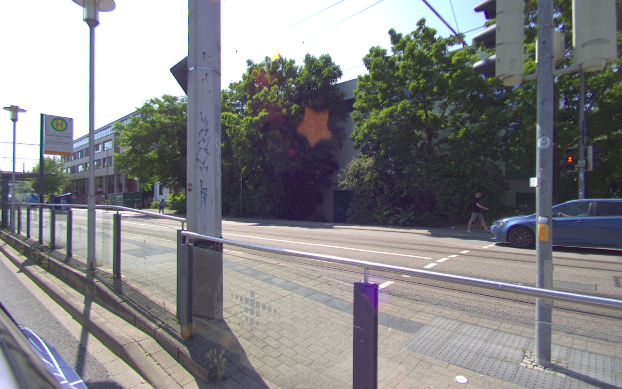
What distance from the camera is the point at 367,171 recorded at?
1784cm

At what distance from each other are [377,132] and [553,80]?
14.2m

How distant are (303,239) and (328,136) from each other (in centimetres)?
1858

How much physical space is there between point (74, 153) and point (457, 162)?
1521 cm

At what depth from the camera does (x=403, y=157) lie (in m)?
16.3

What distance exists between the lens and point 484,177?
47.2 ft

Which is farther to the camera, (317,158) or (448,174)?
(317,158)

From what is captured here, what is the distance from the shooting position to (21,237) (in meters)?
10.3

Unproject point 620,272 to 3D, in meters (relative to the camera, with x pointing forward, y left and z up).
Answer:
(5.62, -5.47, -1.33)

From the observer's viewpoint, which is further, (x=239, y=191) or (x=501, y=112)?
(x=239, y=191)

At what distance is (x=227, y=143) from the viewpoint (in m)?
27.1

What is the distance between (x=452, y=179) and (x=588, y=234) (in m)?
6.56

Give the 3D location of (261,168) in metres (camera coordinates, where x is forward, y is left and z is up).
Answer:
(26.53, 3.70, 1.96)

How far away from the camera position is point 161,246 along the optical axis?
782 cm

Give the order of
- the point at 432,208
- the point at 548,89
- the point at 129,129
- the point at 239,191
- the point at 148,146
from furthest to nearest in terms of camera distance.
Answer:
the point at 148,146 > the point at 129,129 > the point at 239,191 > the point at 432,208 > the point at 548,89

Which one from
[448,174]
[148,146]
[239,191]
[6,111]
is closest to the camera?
[6,111]

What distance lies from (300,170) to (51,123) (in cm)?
1487

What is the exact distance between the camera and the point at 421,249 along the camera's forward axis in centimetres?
824

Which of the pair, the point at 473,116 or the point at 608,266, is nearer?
the point at 608,266

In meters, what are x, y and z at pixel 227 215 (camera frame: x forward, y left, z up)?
(27.65, 6.69, -1.81)

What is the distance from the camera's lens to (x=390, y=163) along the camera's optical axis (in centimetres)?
1760

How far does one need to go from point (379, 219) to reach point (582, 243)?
983 centimetres

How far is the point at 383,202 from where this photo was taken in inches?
701
